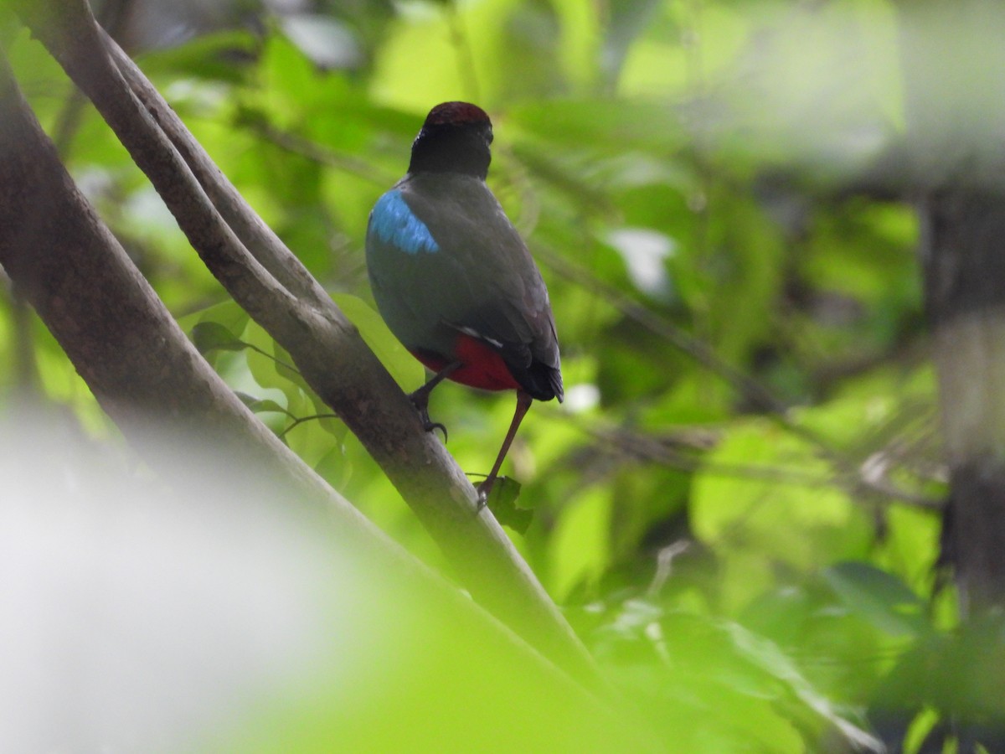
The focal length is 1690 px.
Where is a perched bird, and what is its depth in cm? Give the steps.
Pixel: (461, 273)
Endpoints: (430, 111), (487, 493)
Apparent size = sqrt((487 - 430)^2 + (493 - 111)^2) = 386 px
True size ≈ 13.9 cm
Distance = focal length * true size / apparent size = 1690 * 13.9 / 386 = 60.9 cm
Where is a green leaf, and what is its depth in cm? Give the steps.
Pixel: (878, 597)
Endpoints: (828, 568), (926, 627)
Apparent size = sqrt((926 - 828)^2 + (627 - 568)^2) = 114 px
True size ≈ 6.0 cm
Distance = focal length * true size / apparent size = 1690 * 6.0 / 114 = 88.9 cm
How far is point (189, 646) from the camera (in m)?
0.41
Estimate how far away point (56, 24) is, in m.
0.49
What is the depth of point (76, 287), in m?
0.51
